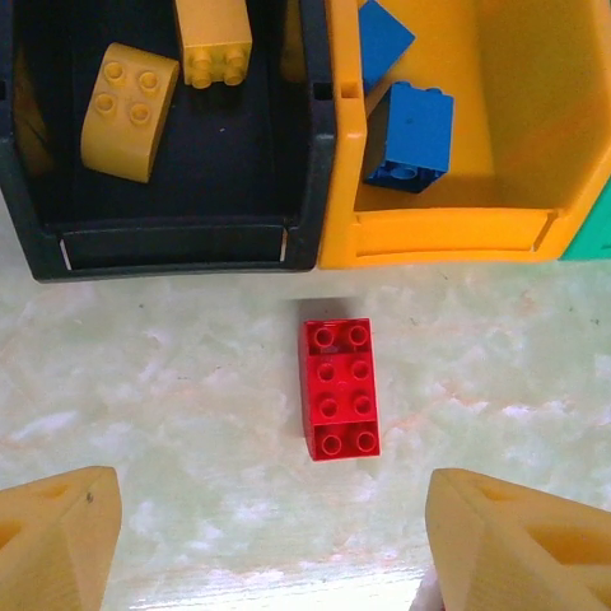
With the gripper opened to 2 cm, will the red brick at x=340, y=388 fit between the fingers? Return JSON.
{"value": false}
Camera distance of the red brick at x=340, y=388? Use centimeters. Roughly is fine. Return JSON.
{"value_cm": 23}
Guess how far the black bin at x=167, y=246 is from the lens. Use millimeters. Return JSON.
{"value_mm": 207}
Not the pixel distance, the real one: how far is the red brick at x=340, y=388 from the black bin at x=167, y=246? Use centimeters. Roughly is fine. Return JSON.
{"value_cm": 10}
